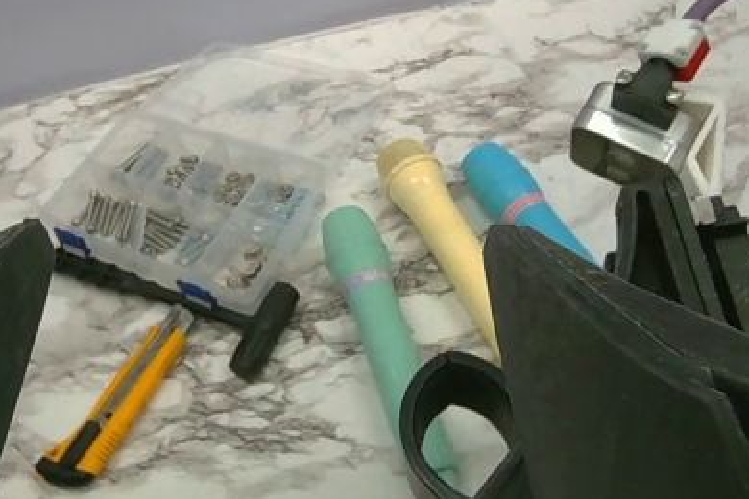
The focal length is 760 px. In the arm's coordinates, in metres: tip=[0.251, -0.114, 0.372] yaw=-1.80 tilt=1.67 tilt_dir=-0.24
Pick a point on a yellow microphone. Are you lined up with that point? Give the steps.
Yellow microphone: pixel (438, 229)
Spot straight below the gripper: below the image
Offset right in the image ≈ 0.070 m
Offset up in the image ≈ 0.258 m
Image right, in the arm's axes = (cos(yaw), sin(yaw)) = (cos(-1.80), sin(-1.80)) = (-0.227, -0.974)
Image up, in the arm's axes = (-sin(yaw), cos(yaw)) = (0.974, -0.227)
Move = offset right × image right + offset up × image up = 0.070 × (-0.227, -0.974) + 0.258 × (0.974, -0.227) = (0.235, -0.127) m
Goal = tip + move = (0.251, -0.114) + (0.235, -0.127) = (0.486, -0.241) m
Length of the move = √(0.235² + (-0.127)²) = 0.267 m
Lined up (within 0.02 m)? 0.267 ≥ 0.02, so no
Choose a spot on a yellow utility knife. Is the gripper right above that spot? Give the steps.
Yellow utility knife: pixel (118, 402)
Spot straight below the gripper: below the image
Offset right in the image ≈ -0.157 m
Offset up in the image ≈ 0.148 m
Image right, in the arm's axes = (cos(yaw), sin(yaw)) = (cos(-1.80), sin(-1.80)) = (-0.227, -0.974)
Image up, in the arm's axes = (-sin(yaw), cos(yaw)) = (0.974, -0.227)
Move = offset right × image right + offset up × image up = -0.157 × (-0.227, -0.974) + 0.148 × (0.974, -0.227) = (0.180, 0.119) m
Goal = tip + move = (0.251, -0.114) + (0.180, 0.119) = (0.431, 0.005) m
Length of the move = √(0.180² + 0.119²) = 0.216 m
Lined up (within 0.02 m)? 0.216 ≥ 0.02, so no
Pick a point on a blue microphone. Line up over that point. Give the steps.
Blue microphone: pixel (515, 200)
Spot straight below the gripper: below the image
Offset right in the image ≈ 0.128 m
Offset up in the image ≈ 0.274 m
Image right, in the arm's axes = (cos(yaw), sin(yaw)) = (cos(-1.80), sin(-1.80)) = (-0.227, -0.974)
Image up, in the arm's axes = (-sin(yaw), cos(yaw)) = (0.974, -0.227)
Move = offset right × image right + offset up × image up = 0.128 × (-0.227, -0.974) + 0.274 × (0.974, -0.227) = (0.238, -0.187) m
Goal = tip + move = (0.251, -0.114) + (0.238, -0.187) = (0.489, -0.301) m
Length of the move = √(0.238² + (-0.187)²) = 0.303 m
Lined up to begin with (within 0.02 m)? 0.303 ≥ 0.02, so no
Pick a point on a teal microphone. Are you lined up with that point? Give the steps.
Teal microphone: pixel (373, 306)
Spot straight below the gripper: below the image
Offset right in the image ≈ 0.019 m
Offset up in the image ≈ 0.196 m
Image right, in the arm's axes = (cos(yaw), sin(yaw)) = (cos(-1.80), sin(-1.80)) = (-0.227, -0.974)
Image up, in the arm's axes = (-sin(yaw), cos(yaw)) = (0.974, -0.227)
Move = offset right × image right + offset up × image up = 0.019 × (-0.227, -0.974) + 0.196 × (0.974, -0.227) = (0.187, -0.063) m
Goal = tip + move = (0.251, -0.114) + (0.187, -0.063) = (0.438, -0.177) m
Length of the move = √(0.187² + (-0.063)²) = 0.197 m
Lined up (within 0.02 m)? 0.197 ≥ 0.02, so no
